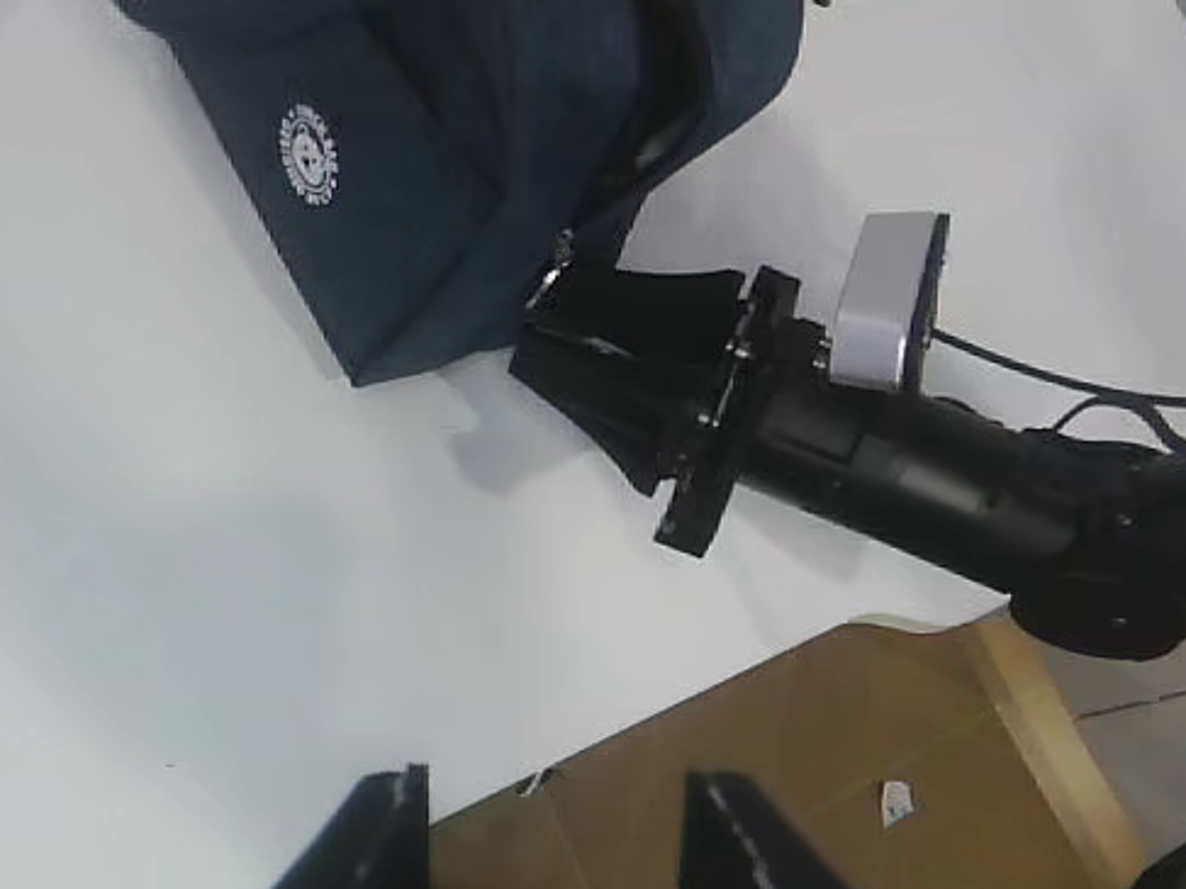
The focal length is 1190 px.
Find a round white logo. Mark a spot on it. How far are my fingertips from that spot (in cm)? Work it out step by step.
Where the fingertips would meet: pixel (558, 860), depth ~ 12.0 cm
Round white logo: pixel (310, 152), depth ~ 41.4 cm
Ahead = object depth - fingertip depth = 41.4 - 12.0 = 29.4 cm
Right of the fingertips ~ -8.0 cm
Down from the fingertips ~ -16.7 cm
Distance = sqrt(ahead**2 + right**2 + down**2) = sqrt(29.4**2 + (-8.0)**2 + (-16.7)**2) = 34.7 cm
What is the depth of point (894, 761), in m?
1.457
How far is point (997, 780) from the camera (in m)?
1.506
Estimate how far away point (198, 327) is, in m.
0.472
